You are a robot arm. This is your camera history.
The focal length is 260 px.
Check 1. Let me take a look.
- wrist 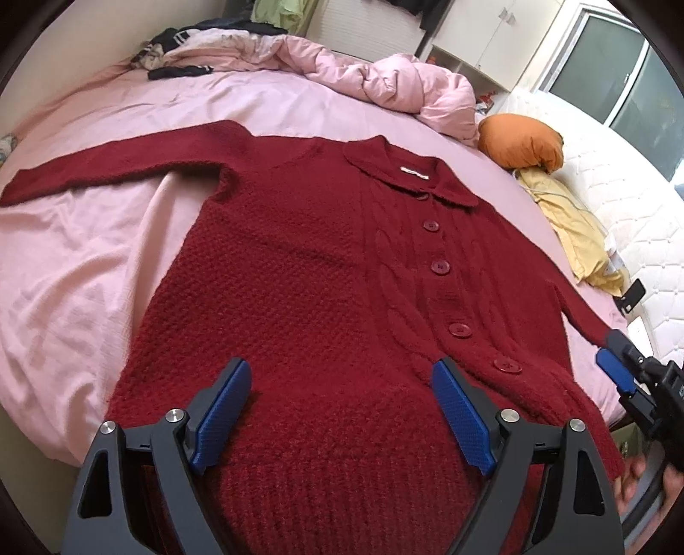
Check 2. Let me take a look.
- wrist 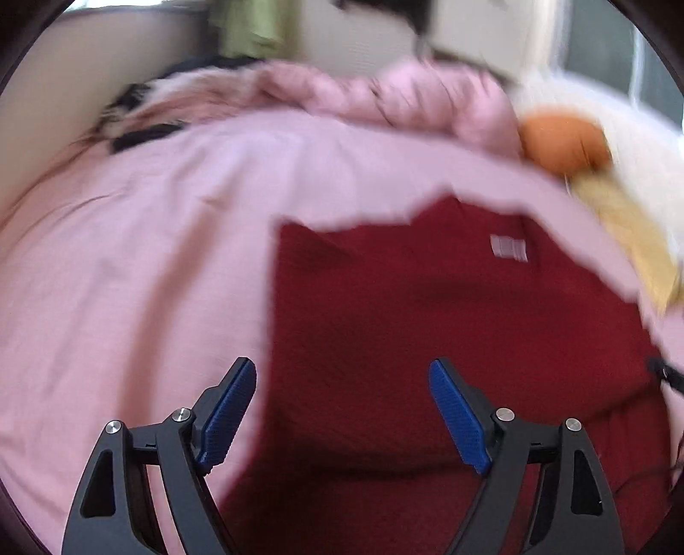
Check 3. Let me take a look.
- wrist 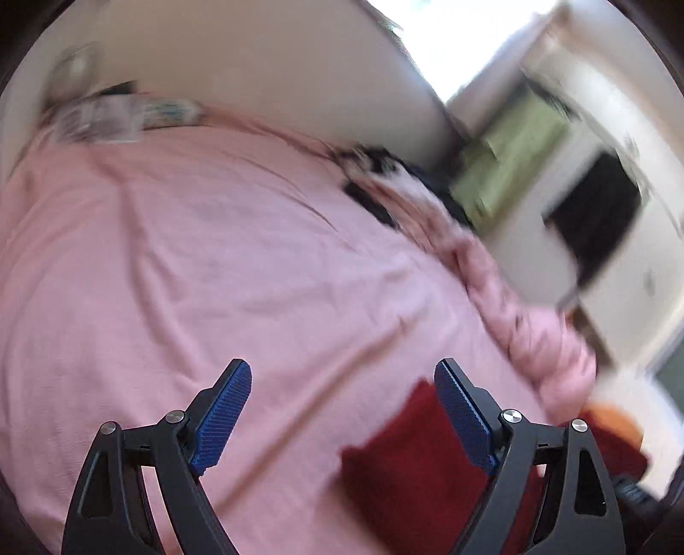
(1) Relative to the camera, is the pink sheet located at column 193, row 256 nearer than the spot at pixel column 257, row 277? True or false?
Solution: true
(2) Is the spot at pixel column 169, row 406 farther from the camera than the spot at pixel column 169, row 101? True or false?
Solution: false
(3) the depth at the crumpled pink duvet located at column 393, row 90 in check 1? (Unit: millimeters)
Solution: I'd say 677mm.
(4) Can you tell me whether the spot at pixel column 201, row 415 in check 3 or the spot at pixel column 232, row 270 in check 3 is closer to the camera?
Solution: The spot at pixel column 201, row 415 in check 3, I think.
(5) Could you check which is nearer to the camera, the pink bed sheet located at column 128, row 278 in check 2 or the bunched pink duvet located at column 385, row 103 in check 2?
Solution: It's the pink bed sheet.
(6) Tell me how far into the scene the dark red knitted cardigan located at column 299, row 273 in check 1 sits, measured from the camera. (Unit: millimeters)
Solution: It's 220mm away.
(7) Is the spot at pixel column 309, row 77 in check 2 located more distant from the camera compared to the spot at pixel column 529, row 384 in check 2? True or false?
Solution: true
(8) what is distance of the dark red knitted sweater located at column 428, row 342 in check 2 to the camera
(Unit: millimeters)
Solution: That's 160mm.
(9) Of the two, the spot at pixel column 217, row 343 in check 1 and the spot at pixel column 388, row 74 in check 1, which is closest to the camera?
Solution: It's the spot at pixel column 217, row 343 in check 1.
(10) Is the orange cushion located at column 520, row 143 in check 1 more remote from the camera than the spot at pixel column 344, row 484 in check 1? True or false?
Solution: true
